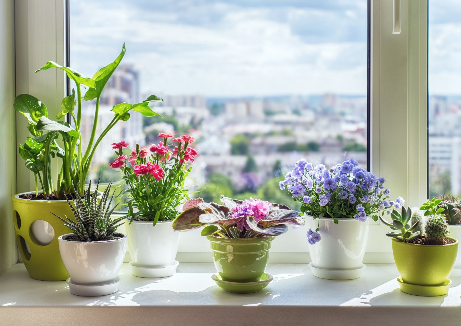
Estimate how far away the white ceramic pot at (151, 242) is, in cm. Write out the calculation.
Edge pixels: (127, 242), (178, 242)
Physical size ≈ 14.4 cm
Size in pixels = 178 - 127 = 51 px
Focal length ≈ 390 px
Depth = focal length · physical size / size in pixels = 390 · 14.4 / 51 = 110.1 cm
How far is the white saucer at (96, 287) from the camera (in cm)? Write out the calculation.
Edge pixels: (67, 283), (120, 280)
Physical size ≈ 13.3 cm
Size in pixels = √((120 - 67)² + (283 - 280)²) = 53 px
Depth = focal length · physical size / size in pixels = 390 · 13.3 / 53 = 97.9 cm
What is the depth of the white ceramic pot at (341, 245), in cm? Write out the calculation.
Edge pixels: (306, 225), (369, 225)
Physical size ≈ 17.5 cm
Size in pixels = 369 - 306 = 63 px
Depth = focal length · physical size / size in pixels = 390 · 17.5 / 63 = 108.3 cm
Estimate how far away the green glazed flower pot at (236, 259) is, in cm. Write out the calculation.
Edge pixels: (207, 237), (273, 237)
Physical size ≈ 16.6 cm
Size in pixels = 273 - 207 = 66 px
Depth = focal length · physical size / size in pixels = 390 · 16.6 / 66 = 98.1 cm
